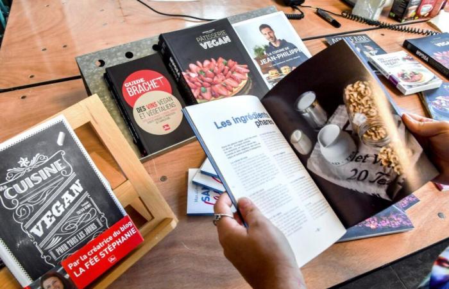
[request] Estimate the camera's range to the black cable seen at (x=377, y=22).
Options: 579 mm | 1079 mm
[reply] 1079 mm
